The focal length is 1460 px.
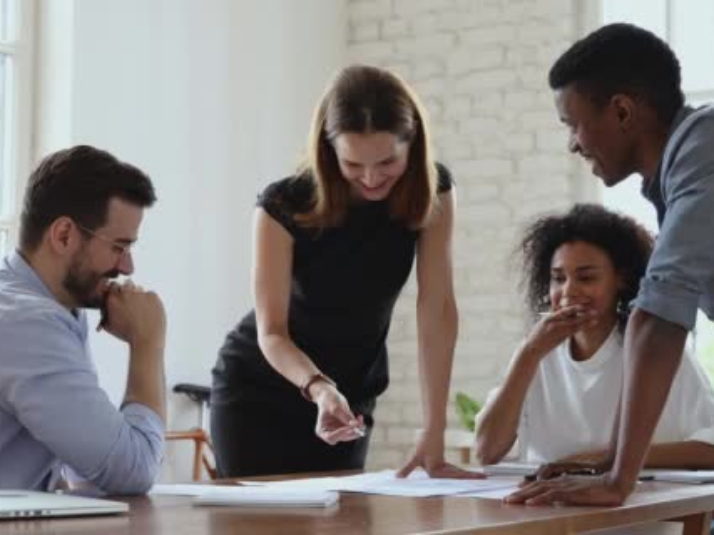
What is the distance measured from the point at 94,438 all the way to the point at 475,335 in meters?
3.27

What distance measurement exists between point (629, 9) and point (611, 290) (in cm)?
241

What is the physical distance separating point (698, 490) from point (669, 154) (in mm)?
697

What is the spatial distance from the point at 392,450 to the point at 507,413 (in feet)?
8.12

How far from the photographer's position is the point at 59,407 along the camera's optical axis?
2.02m

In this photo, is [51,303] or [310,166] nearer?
[51,303]

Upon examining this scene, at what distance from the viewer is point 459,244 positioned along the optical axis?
208 inches

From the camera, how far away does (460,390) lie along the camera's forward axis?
5243 millimetres

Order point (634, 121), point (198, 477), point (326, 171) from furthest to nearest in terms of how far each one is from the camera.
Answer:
point (198, 477) > point (326, 171) > point (634, 121)

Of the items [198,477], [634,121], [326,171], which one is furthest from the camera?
[198,477]

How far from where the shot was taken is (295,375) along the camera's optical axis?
8.42 feet

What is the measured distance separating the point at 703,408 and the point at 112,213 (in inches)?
48.6

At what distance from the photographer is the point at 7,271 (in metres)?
2.23

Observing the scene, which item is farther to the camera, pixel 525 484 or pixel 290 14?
pixel 290 14

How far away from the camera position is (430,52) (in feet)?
17.8

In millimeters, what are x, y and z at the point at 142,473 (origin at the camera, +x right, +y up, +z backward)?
(-311, -300, -2134)

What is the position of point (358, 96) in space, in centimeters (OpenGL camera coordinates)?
(0, 30, -260)

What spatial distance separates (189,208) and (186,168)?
14 centimetres

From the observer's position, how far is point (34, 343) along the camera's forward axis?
2.05 m

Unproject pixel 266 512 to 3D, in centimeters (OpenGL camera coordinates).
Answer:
(-12, -32, -191)

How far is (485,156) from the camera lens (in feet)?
17.2

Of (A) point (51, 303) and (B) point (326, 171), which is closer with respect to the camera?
(A) point (51, 303)

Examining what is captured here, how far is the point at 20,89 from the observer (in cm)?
470
